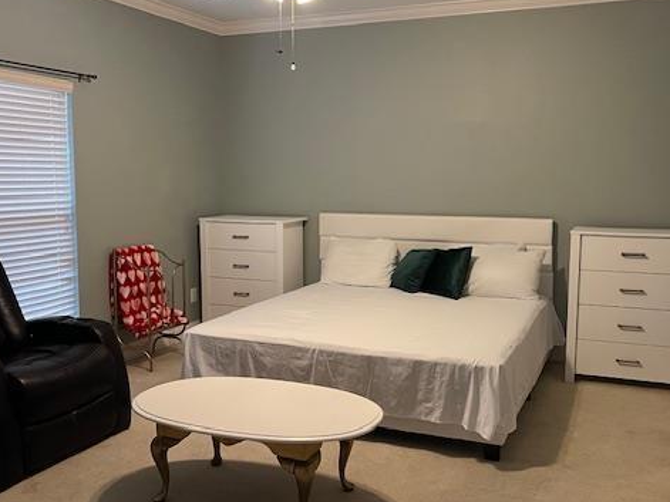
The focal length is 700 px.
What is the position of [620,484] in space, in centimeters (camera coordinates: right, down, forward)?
(123, 100, 295)

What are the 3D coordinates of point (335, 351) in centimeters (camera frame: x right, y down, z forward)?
(0, 49, 338)

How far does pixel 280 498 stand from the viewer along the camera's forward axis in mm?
2835

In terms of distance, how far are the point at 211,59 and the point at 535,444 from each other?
3.90 meters

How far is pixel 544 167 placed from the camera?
481cm

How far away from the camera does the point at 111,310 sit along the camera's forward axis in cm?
473

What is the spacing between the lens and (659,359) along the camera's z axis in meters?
4.22

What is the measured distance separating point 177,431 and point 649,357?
9.79ft

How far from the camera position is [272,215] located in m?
5.72

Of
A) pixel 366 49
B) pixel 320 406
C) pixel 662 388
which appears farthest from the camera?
pixel 366 49

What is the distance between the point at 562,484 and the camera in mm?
2955

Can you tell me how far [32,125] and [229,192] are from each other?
1.99 m

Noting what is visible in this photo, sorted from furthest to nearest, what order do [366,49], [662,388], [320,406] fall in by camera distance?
1. [366,49]
2. [662,388]
3. [320,406]

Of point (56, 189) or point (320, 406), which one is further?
point (56, 189)

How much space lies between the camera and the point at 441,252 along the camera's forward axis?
4.73 metres

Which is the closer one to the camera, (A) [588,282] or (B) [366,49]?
(A) [588,282]

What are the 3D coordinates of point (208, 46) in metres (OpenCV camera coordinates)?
(-1.01, -1.64, 5.60)

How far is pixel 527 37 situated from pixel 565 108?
558 mm

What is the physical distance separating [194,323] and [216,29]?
2368mm

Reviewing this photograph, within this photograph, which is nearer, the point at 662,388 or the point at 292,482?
the point at 292,482

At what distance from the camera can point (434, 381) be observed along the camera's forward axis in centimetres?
319

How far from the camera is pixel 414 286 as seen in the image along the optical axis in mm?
4648

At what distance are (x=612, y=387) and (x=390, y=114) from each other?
246cm
